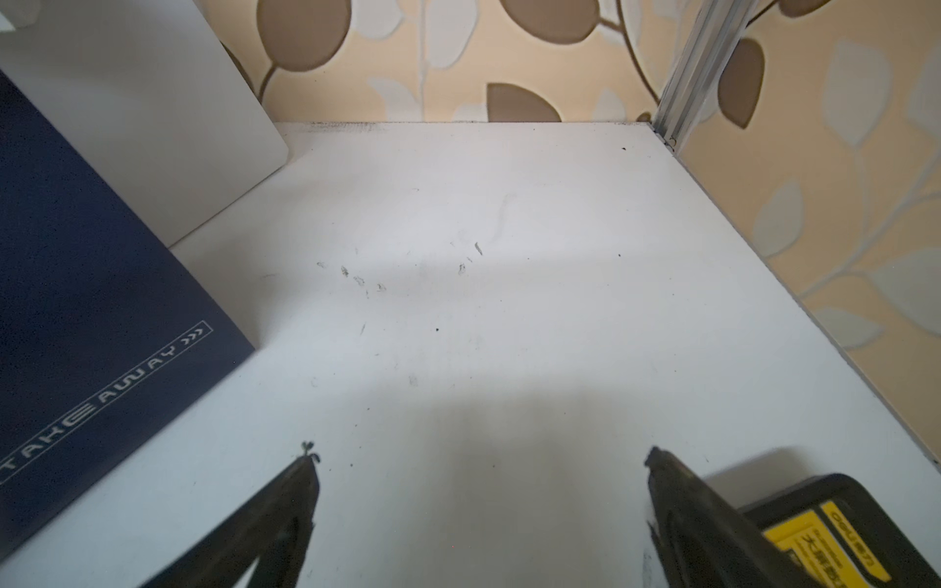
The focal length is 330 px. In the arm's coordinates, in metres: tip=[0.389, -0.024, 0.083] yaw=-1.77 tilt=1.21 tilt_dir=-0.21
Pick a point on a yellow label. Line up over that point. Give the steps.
Yellow label: at (828, 507)
Where the gripper would land: (473, 525)
Gap right in the image ≈ 0.145 m
Gap up in the image ≈ 0.004 m
Image right, in the arm's axes = (cos(yaw), sin(yaw)) = (cos(-1.77), sin(-1.77)) = (-0.198, -0.980)
Image up, in the arm's axes = (-sin(yaw), cos(yaw)) = (0.980, -0.198)
Move = gap right × image right + gap up × image up = 0.145 × (-0.198, -0.980) + 0.004 × (0.980, -0.198) = (-0.025, -0.143) m
Goal = tip + move = (0.389, -0.024) + (-0.025, -0.143) = (0.364, -0.167) m
Distance to move = √((-0.025)² + (-0.143)²) = 0.145 m
Lined up before moving (within 0.02 m)? 0.145 ≥ 0.02, so no
